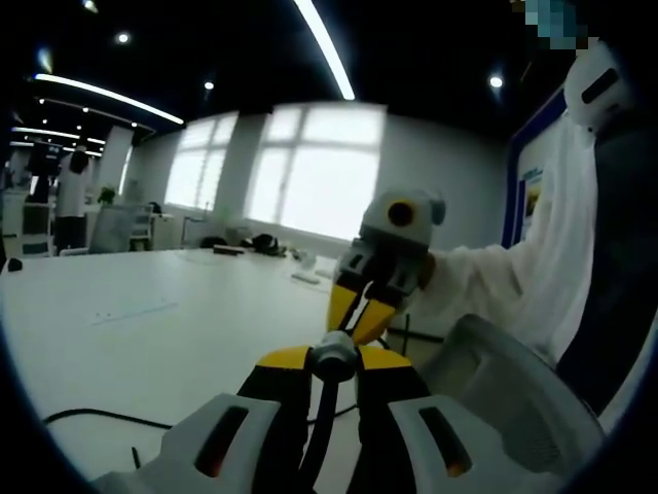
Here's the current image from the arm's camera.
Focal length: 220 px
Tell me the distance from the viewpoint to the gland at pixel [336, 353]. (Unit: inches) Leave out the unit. 4
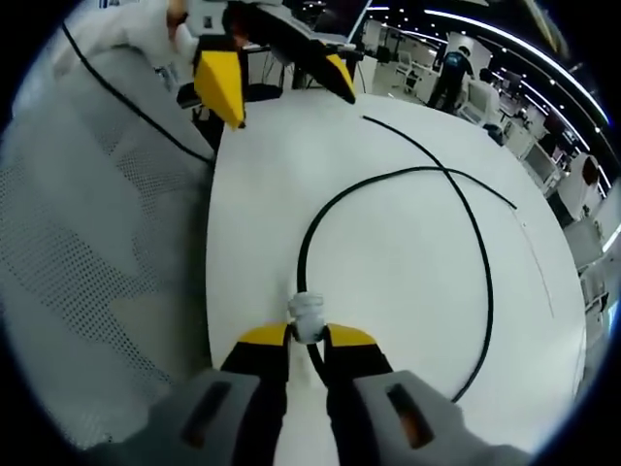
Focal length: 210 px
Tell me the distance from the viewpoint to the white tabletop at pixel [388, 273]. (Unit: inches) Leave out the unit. 8
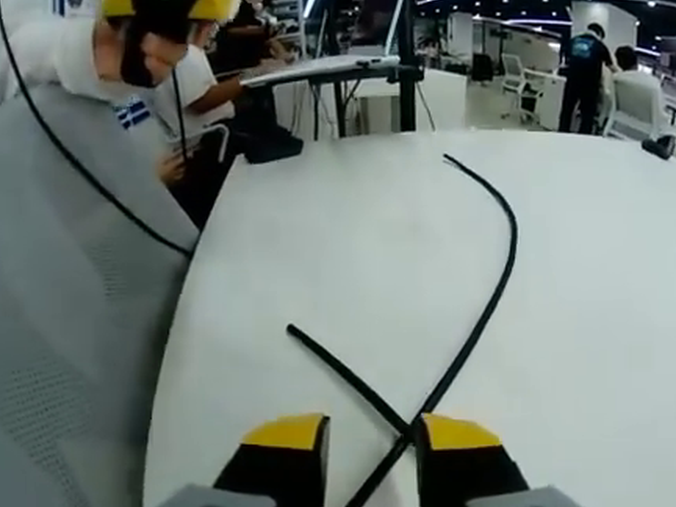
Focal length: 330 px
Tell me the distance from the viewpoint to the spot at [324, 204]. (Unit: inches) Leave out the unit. 15
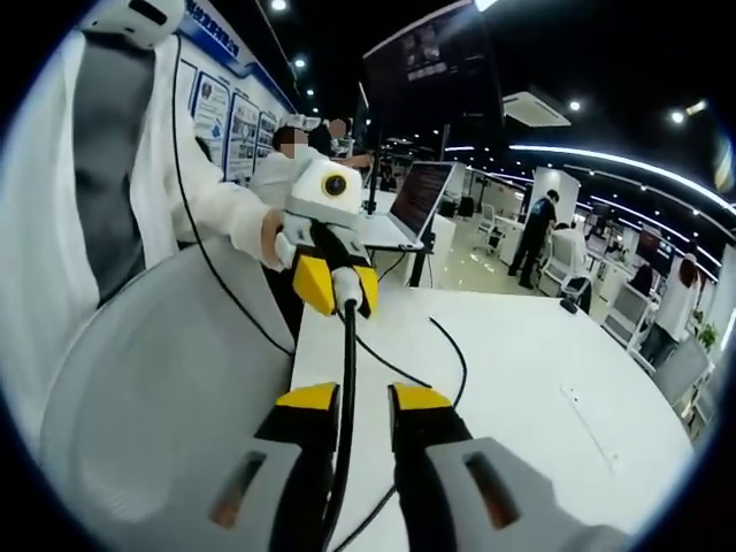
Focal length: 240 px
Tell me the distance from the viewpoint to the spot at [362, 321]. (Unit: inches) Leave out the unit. 22
